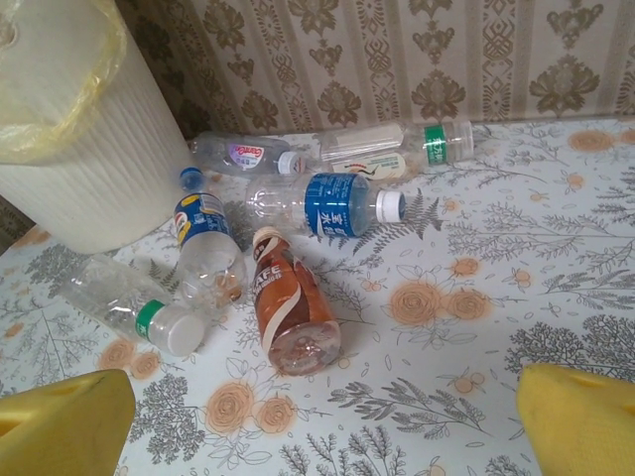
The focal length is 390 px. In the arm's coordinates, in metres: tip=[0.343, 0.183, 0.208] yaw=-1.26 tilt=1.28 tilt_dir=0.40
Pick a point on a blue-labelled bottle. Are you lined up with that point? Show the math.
Blue-labelled bottle: pixel (320, 203)
Where the gripper would land if lowered straight down: below the picture
Gap right in the picture ≈ -0.037 m
Gap up in the picture ≈ 0.246 m
Picture right, in the arm's axes = (cos(yaw), sin(yaw)) = (cos(-1.26), sin(-1.26)) = (0.306, -0.952)
Picture up, in the arm's axes = (-sin(yaw), cos(yaw)) = (0.952, 0.306)
Move = gap right × picture right + gap up × picture up = -0.037 × (0.306, -0.952) + 0.246 × (0.952, 0.306) = (0.223, 0.110) m
New position = tip + move = (0.343, 0.183) + (0.223, 0.110) = (0.566, 0.293) m
Length of the move = √(0.223² + 0.110²) = 0.249 m
Lined up (within 0.02 m)? 0.249 ≥ 0.02, so no
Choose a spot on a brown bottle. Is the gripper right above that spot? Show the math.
Brown bottle: pixel (299, 326)
Where the gripper would land if lowered straight down: below the picture
Gap right in the picture ≈ -0.053 m
Gap up in the picture ≈ 0.112 m
Picture right, in the arm's axes = (cos(yaw), sin(yaw)) = (cos(-1.26), sin(-1.26)) = (0.306, -0.952)
Picture up, in the arm's axes = (-sin(yaw), cos(yaw)) = (0.952, 0.306)
Move = gap right × picture right + gap up × picture up = -0.053 × (0.306, -0.952) + 0.112 × (0.952, 0.306) = (0.090, 0.085) m
New position = tip + move = (0.343, 0.183) + (0.090, 0.085) = (0.433, 0.268) m
Length of the move = √(0.090² + 0.085²) = 0.124 m
Lined up (within 0.02 m)? 0.124 ≥ 0.02, so no
